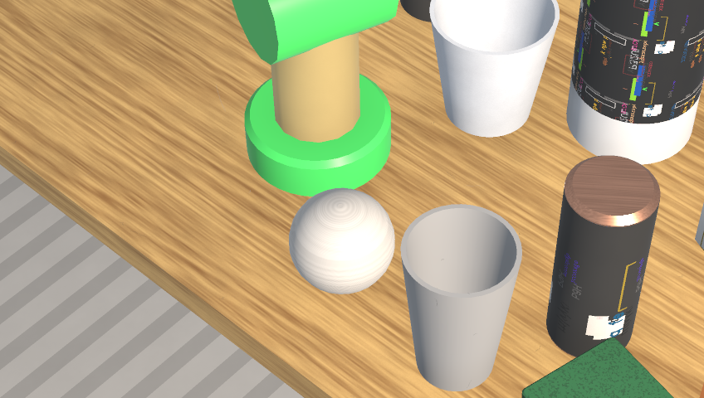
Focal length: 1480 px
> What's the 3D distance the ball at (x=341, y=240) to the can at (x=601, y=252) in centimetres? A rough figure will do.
16 cm
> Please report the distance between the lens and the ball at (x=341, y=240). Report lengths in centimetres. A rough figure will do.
89 cm
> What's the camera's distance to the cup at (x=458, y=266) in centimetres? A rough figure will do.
88 cm
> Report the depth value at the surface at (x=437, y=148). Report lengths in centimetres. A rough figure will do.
103 cm
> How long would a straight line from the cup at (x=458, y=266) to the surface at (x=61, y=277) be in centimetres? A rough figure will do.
112 cm
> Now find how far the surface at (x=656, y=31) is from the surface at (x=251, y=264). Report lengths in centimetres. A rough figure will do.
30 cm
